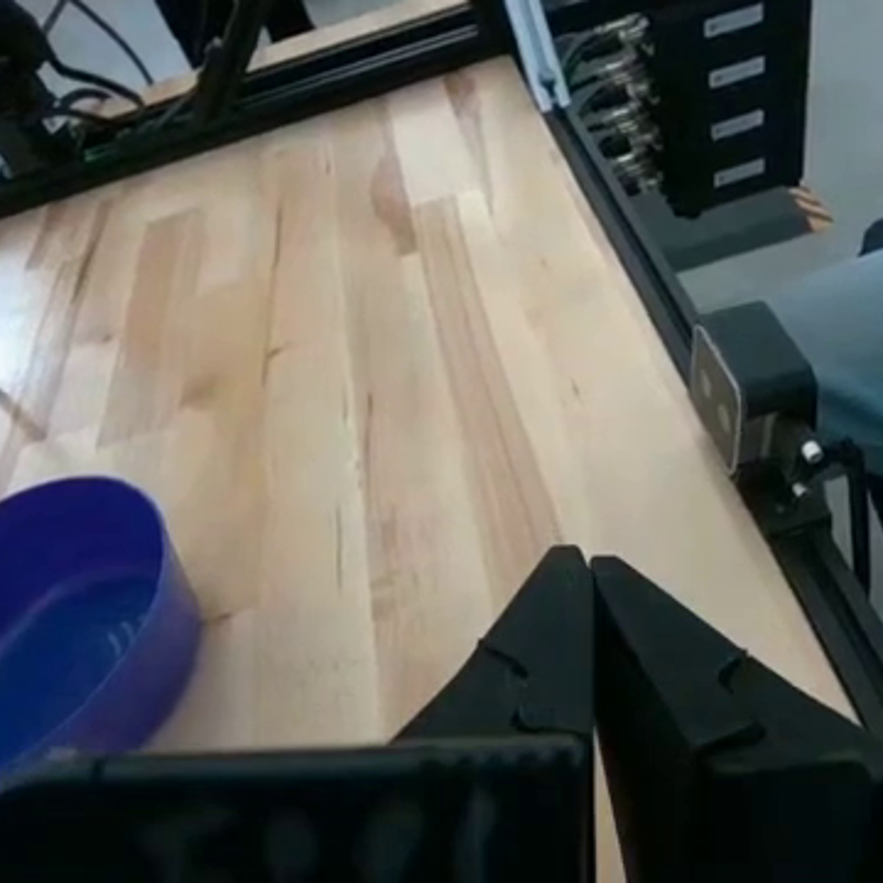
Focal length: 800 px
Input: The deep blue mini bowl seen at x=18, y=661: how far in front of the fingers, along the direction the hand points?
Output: 0.164 metres
